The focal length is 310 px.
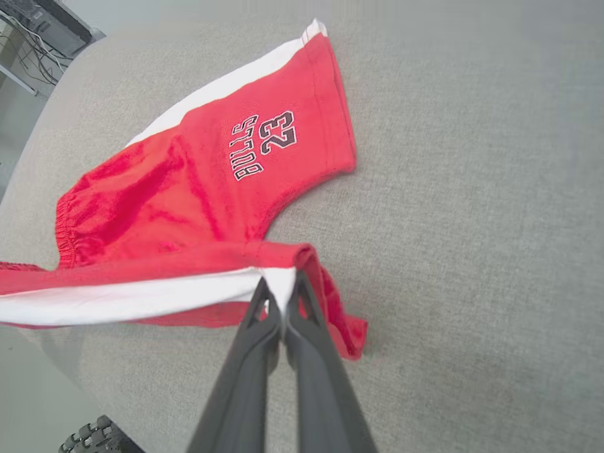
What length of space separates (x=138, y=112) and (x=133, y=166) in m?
0.11

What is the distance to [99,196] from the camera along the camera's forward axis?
0.936 ft

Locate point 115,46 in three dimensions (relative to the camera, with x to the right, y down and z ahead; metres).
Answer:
(-0.295, -0.286, 0.486)

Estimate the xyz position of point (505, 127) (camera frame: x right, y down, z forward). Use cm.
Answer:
(11.8, -5.7, 19.2)

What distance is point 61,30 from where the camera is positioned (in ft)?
4.05

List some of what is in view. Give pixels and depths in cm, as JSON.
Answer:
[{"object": "garment", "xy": [204, 189], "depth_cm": 25.5}]

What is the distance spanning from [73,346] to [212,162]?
0.832ft

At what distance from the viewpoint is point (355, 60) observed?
0.848ft

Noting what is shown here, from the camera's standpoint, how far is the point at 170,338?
244mm

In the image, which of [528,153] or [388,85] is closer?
[528,153]

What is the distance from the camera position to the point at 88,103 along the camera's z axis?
44.0cm

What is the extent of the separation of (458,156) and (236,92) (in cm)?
19.9

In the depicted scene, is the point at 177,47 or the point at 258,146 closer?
the point at 258,146

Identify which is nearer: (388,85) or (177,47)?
(388,85)

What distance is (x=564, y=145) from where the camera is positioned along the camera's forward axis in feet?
0.58

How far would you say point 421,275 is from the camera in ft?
0.59

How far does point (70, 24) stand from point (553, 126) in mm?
1719

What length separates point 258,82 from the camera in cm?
28.3
